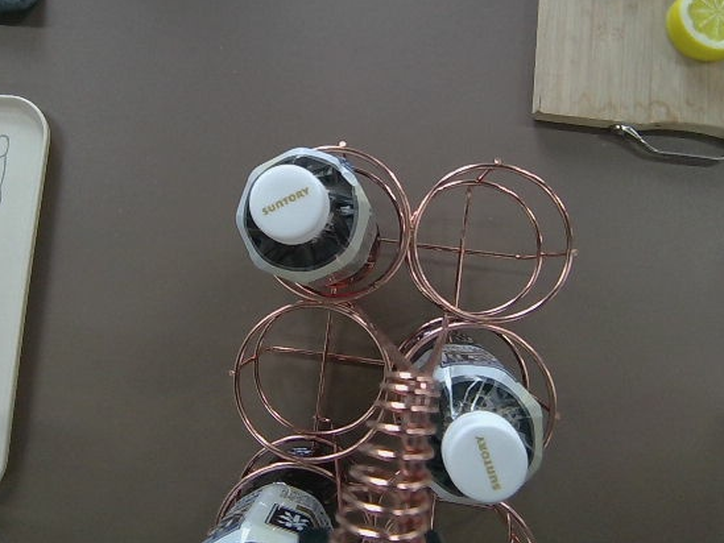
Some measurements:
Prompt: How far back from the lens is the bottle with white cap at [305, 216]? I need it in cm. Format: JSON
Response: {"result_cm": 28.1}

